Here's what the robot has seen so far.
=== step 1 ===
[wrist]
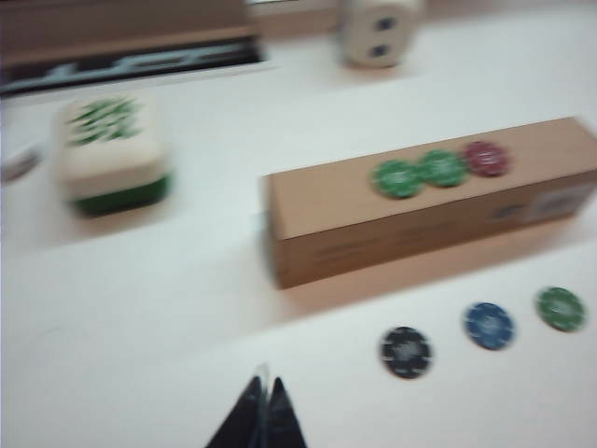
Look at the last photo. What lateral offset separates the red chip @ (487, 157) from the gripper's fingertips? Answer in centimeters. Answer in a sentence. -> The TCP must translate sideways to align with the red chip @ (487, 157), by 15.3 cm to the right.
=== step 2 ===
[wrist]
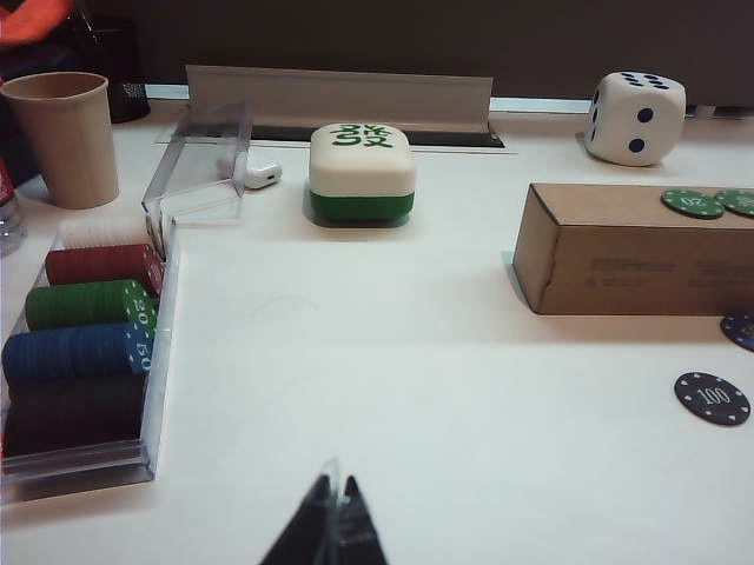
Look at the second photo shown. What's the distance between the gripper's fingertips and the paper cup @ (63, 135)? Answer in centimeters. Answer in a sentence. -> The gap between the jaw tips and the paper cup @ (63, 135) is about 42.1 cm.
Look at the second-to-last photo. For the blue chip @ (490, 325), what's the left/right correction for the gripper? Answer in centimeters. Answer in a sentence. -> The sideways correction needed to align the end effector with the blue chip @ (490, 325) is 15.1 cm to the right.
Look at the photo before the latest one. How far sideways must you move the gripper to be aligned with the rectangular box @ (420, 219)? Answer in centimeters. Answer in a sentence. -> To be in line with the rectangular box @ (420, 219), the fingertips should slide 9.5 cm to the right.
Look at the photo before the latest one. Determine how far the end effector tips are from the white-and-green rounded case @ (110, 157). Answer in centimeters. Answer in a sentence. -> Measured at the fingertips, my distance to the white-and-green rounded case @ (110, 157) is 30.4 cm.
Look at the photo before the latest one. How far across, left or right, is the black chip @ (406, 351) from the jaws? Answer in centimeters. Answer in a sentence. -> I need to move sideways to line up with the black chip @ (406, 351), and the move is 8.2 cm to the right.
